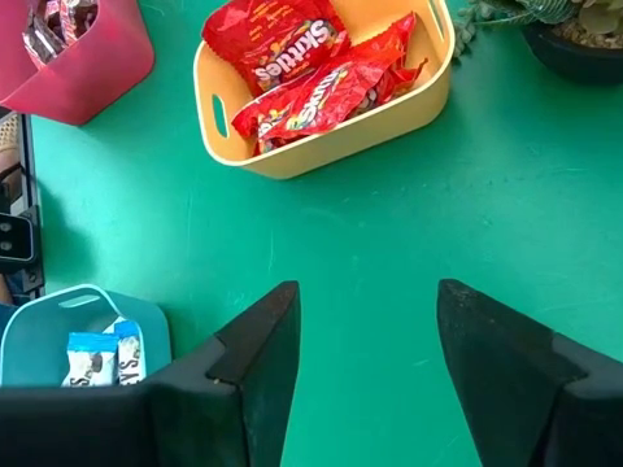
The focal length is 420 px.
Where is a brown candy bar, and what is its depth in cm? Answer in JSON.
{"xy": [44, 44], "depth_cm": 35.5}
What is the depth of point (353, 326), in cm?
26.0
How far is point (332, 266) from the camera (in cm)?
27.3
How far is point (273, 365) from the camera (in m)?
0.075
